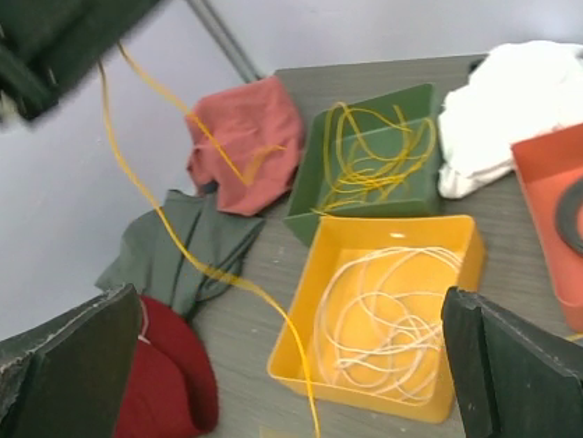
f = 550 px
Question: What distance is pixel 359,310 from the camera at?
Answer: 61.9 cm

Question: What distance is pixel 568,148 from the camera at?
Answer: 56.7 cm

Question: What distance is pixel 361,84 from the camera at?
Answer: 87.6 cm

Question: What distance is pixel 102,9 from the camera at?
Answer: 27.1 cm

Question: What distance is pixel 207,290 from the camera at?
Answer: 73.8 cm

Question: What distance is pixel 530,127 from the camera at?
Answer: 58.5 cm

